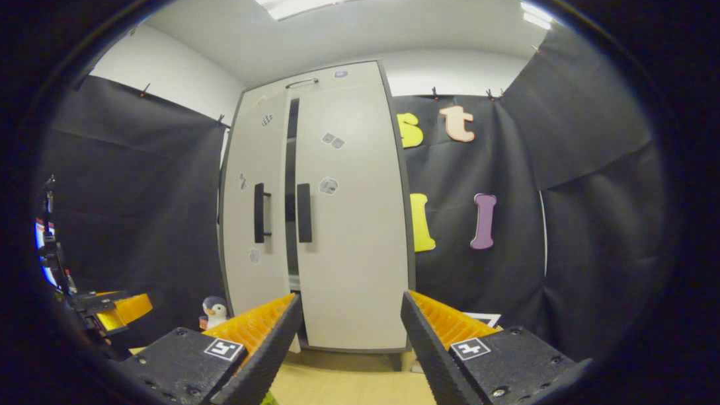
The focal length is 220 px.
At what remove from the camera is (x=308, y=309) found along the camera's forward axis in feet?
1.425

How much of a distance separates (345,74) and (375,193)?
18.01 inches

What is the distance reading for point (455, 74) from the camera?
43.37 inches

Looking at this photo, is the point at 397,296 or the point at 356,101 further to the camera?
the point at 356,101

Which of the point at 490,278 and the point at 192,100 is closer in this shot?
the point at 490,278

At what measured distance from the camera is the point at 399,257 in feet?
1.397

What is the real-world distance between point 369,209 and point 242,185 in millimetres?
359

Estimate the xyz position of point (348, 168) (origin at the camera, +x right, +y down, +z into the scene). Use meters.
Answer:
(-0.026, -0.086, 0.471)

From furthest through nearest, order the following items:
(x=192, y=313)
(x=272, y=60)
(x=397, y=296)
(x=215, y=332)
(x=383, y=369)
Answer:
1. (x=272, y=60)
2. (x=192, y=313)
3. (x=383, y=369)
4. (x=397, y=296)
5. (x=215, y=332)

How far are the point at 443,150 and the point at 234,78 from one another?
7.207 feet

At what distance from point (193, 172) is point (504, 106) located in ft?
5.918

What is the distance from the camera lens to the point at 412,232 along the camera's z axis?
43.1 cm

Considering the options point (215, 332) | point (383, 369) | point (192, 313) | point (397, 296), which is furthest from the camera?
point (192, 313)

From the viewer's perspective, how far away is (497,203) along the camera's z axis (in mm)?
852

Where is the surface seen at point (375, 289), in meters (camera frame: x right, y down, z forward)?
(0.036, 0.213, 0.420)

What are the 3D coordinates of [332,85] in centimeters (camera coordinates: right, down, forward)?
(-7.6, -40.7, 55.2)

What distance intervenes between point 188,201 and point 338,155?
2.982ft

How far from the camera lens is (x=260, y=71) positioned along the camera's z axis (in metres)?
1.643

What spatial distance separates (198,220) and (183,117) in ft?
2.274

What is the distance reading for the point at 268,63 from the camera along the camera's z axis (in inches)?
60.62

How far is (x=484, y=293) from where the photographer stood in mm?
818

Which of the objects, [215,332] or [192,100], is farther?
[192,100]

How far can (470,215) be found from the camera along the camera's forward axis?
34.35 inches
